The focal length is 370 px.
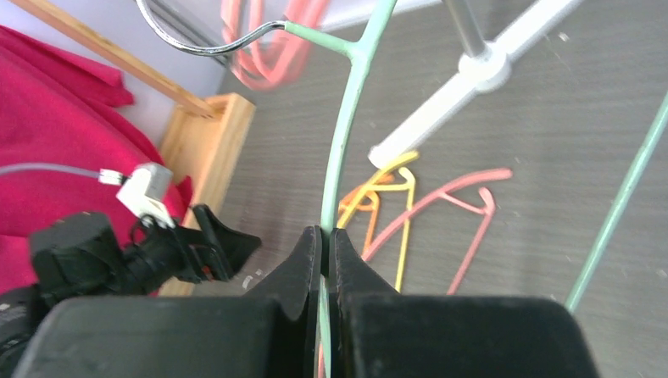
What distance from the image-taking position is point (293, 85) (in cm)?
71.0

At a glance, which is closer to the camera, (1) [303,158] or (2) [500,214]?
(2) [500,214]

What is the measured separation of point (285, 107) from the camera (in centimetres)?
69.4

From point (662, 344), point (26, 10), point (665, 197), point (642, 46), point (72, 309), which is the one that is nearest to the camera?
point (72, 309)

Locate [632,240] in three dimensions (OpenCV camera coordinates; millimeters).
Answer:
(272, 47, 331)

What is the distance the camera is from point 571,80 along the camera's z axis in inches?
16.13

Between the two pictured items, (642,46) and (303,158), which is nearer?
(642,46)

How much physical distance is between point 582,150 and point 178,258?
46.1cm

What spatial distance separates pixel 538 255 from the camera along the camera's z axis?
370mm

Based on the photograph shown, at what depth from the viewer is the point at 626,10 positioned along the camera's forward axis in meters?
0.40

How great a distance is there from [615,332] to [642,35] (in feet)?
1.00

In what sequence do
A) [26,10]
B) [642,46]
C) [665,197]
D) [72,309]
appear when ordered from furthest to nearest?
[26,10], [642,46], [665,197], [72,309]

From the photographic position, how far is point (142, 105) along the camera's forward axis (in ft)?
2.58

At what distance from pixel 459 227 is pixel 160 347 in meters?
0.43

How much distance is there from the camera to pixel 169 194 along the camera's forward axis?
70.2 cm

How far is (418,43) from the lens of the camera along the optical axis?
1.839 ft

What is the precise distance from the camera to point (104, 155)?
626 mm

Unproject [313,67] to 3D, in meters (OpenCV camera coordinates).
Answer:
(-0.039, -0.229, 0.690)

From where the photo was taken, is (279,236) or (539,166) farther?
(279,236)

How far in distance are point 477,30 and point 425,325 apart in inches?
17.81

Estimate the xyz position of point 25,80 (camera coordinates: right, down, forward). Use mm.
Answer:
(-483, -170, 565)

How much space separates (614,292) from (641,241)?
0.05m

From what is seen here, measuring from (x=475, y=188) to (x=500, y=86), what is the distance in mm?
136
